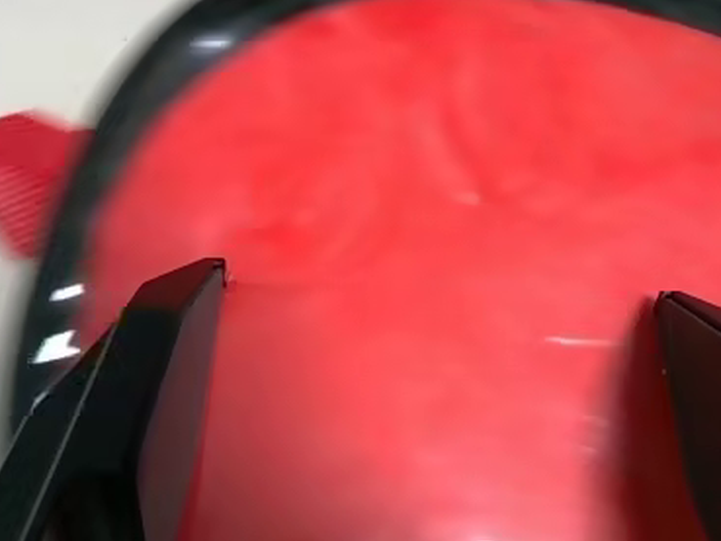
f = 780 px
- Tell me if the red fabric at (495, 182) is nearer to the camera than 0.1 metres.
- no
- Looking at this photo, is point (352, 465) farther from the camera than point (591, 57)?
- no
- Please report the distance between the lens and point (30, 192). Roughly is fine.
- 0.15 metres
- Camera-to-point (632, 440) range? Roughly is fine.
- 0.14 metres
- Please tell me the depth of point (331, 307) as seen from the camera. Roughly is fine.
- 0.14 metres
